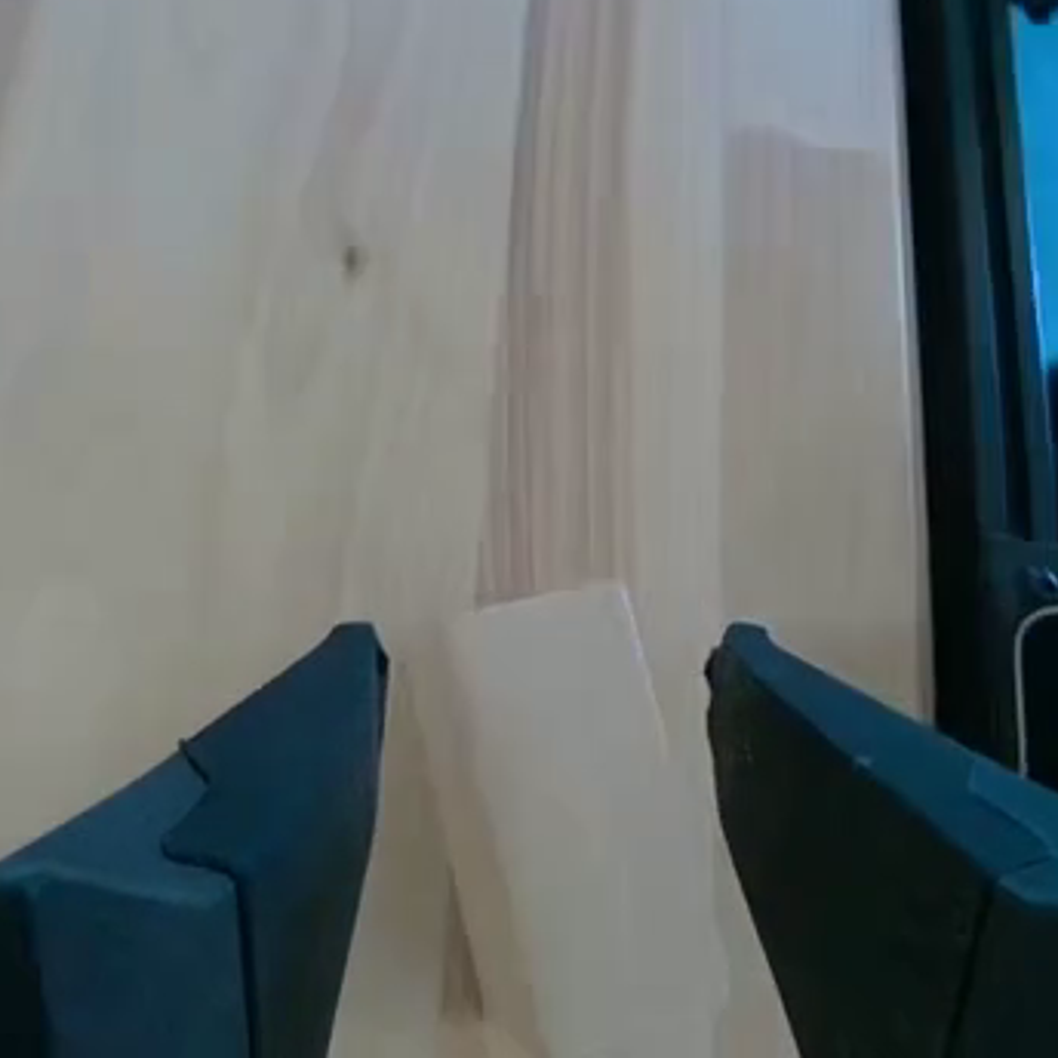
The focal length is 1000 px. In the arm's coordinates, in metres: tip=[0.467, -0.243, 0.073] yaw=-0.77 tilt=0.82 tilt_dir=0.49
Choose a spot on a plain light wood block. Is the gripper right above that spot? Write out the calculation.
Plain light wood block: at (555, 828)
Going straight down, the gripper lands at: (390, 779)
Error right in the image: about 0.018 m
Error up in the image: about -0.011 m
Image right, in the arm's axes = (cos(yaw), sin(yaw)) = (cos(-0.77), sin(-0.77)) = (0.718, -0.696)
Image up, in the arm's axes = (-sin(yaw), cos(yaw)) = (0.696, 0.718)
Move = error right * image right + error up * image up = 0.018 * (0.718, -0.696) + (-0.011) * (0.696, 0.718) = (0.005, -0.020) m
Target = tip + move = (0.467, -0.243) + (0.005, -0.020) = (0.472, -0.263) m
Distance to move = sqrt(0.005^2 + (-0.020)^2) = 0.021 m
Lined up (within 0.02 m)? 0.021 >= 0.02, so no
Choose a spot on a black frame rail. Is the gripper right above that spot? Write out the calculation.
Black frame rail: at (958, 321)
Going straight down, the gripper lands at: (390, 779)
Error right in the image: about 0.120 m
Error up in the image: about 0.100 m
Image right, in the arm's axes = (cos(yaw), sin(yaw)) = (cos(-0.77), sin(-0.77)) = (0.718, -0.696)
Image up, in the arm's axes = (-sin(yaw), cos(yaw)) = (0.696, 0.718)
Move = error right * image right + error up * image up = 0.120 * (0.718, -0.696) + 0.100 * (0.696, 0.718) = (0.156, -0.012) m
Target = tip + move = (0.467, -0.243) + (0.156, -0.012) = (0.623, -0.255) m
Distance to move = sqrt(0.156^2 + (-0.012)^2) = 0.156 m
Lined up (within 0.02 m)? 0.156 >= 0.02, so no
